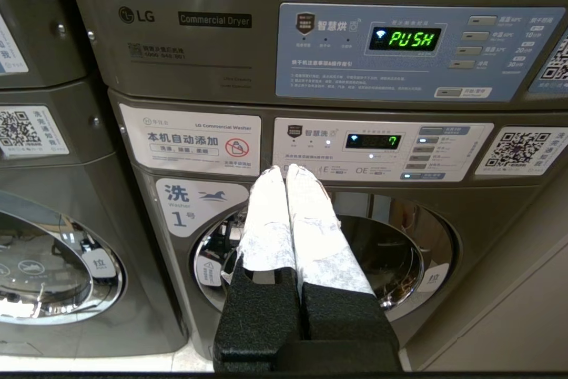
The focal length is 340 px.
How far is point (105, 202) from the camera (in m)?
0.605
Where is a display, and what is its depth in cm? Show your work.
Location: (392, 38)
Endpoints: (371, 38), (438, 39)
Size in the image = √((438 − 371)² + (39 − 38)²) = 67 px
Actual size ≈ 6.8 cm
Depth = focal length × actual size / size in the image = 340 × 6.8 / 67 = 34.5 cm
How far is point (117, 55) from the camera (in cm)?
39.0
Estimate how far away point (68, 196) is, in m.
0.583
